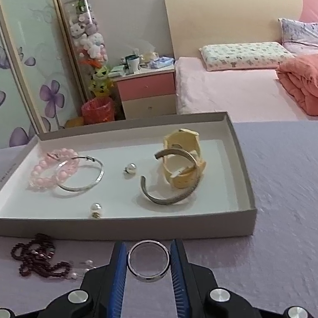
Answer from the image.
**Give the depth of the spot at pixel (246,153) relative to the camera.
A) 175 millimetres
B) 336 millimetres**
B

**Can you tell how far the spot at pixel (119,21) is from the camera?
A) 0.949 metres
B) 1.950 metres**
B

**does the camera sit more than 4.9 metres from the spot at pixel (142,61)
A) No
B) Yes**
A

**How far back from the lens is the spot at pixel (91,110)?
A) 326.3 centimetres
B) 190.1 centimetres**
B

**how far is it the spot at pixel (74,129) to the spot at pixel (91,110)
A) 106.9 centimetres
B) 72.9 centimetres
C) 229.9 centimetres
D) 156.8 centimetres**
D

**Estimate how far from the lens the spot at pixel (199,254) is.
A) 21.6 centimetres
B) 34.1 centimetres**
A

